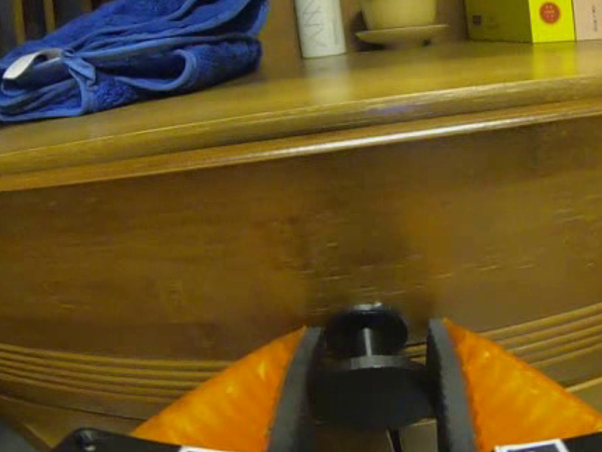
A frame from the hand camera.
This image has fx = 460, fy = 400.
The depth of the point at (498, 185) is 14 centimetres.
Relative to the camera, the drawer near (361, 247) sits at a depth of 15 centimetres.
From the lens, the point at (472, 177) is about 14 centimetres away.
The point at (390, 181) is at a depth of 14 centimetres.
The range from the camera to the point at (37, 187) is 16 centimetres.
The point at (243, 162) appears at a camera distance of 14 centimetres.
